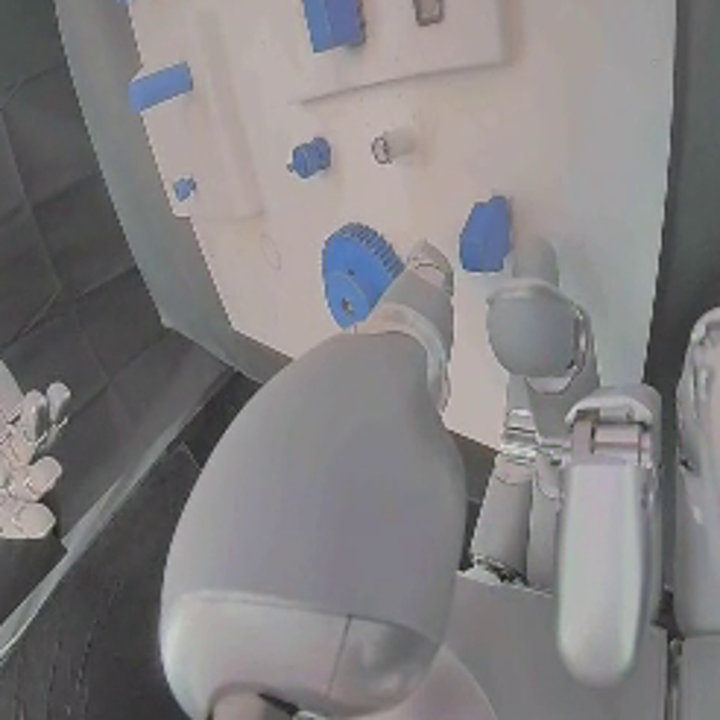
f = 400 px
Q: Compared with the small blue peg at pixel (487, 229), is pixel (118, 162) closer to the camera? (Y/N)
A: N
